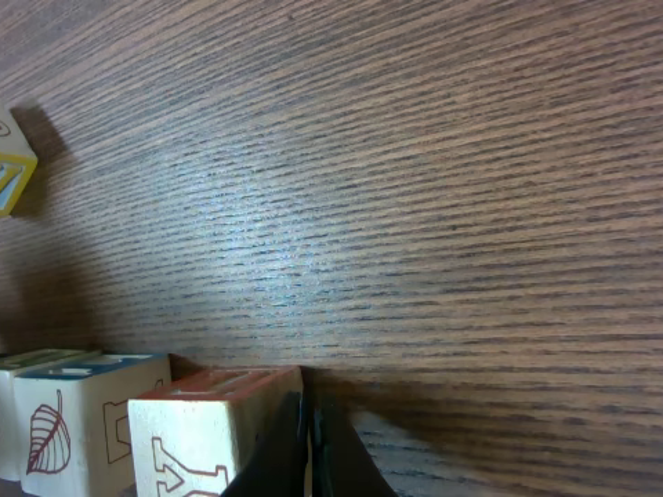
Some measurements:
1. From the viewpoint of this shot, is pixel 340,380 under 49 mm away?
no
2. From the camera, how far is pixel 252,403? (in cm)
8.9 cm
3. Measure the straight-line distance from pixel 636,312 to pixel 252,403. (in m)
0.074 m
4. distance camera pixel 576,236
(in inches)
3.4 in
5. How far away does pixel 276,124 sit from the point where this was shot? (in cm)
11.4 cm
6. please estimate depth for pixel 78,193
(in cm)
14.8 cm
